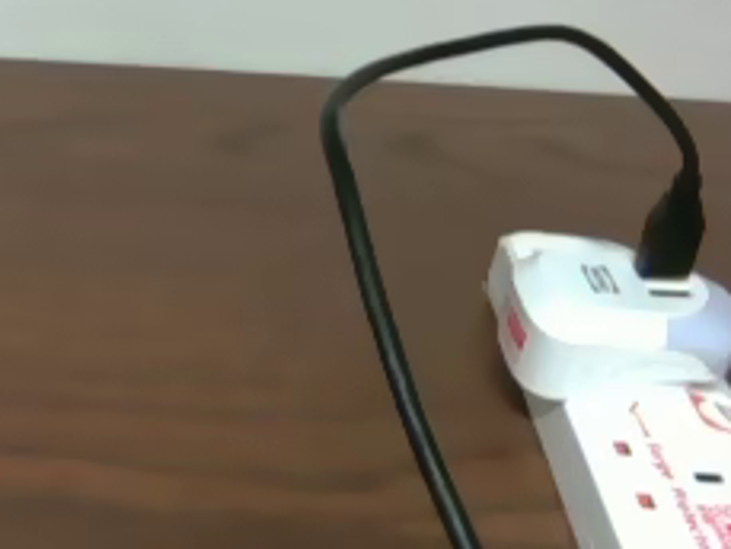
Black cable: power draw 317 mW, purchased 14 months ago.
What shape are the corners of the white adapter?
Rounded
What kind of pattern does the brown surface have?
Wood grain
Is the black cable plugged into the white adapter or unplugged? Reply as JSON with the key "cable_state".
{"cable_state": "plugged in"}
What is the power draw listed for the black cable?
The black cable's listed power draw is 317 mW.
Which sits closer to the camera, the surface at (x=384, y=381) or the socket @ (x=703, y=496), in this frame?
the socket @ (x=703, y=496)
